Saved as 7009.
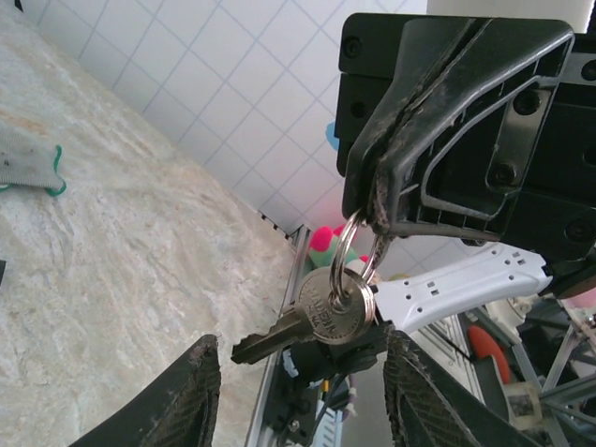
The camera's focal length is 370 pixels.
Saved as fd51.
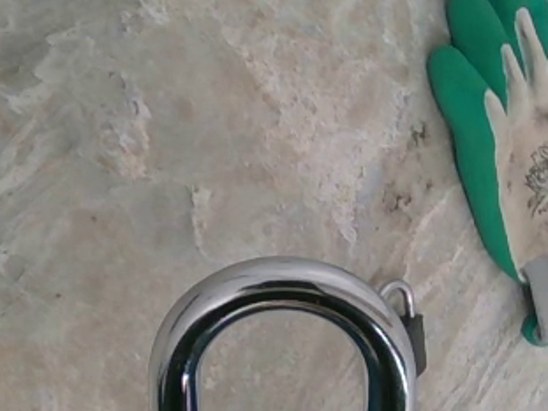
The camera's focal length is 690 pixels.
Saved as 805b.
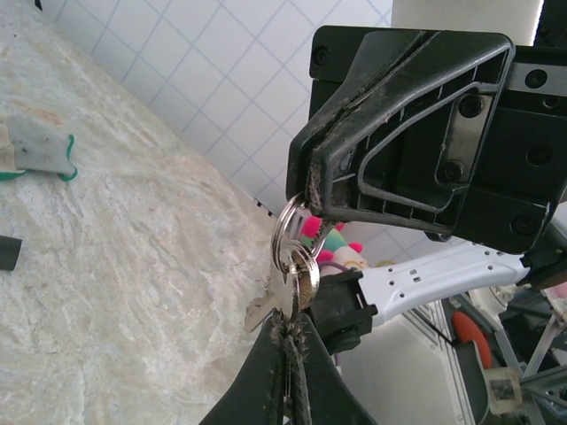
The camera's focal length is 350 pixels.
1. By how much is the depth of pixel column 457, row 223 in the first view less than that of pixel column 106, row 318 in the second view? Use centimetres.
13.2 cm
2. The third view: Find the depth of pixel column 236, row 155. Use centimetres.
71.5 cm
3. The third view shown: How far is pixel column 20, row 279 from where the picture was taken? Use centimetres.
31.8 cm
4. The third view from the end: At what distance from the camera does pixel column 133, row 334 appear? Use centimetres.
36.5 cm
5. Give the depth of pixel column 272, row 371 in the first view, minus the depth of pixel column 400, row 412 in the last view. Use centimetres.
-13.5 cm
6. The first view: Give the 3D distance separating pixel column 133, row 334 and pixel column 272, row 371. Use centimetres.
17.9 cm
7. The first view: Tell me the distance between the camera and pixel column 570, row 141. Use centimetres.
11.4 cm
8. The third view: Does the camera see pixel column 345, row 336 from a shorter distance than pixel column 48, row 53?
Yes
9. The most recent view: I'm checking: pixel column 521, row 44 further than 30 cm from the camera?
No
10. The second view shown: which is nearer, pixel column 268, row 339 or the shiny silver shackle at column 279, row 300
The shiny silver shackle at column 279, row 300
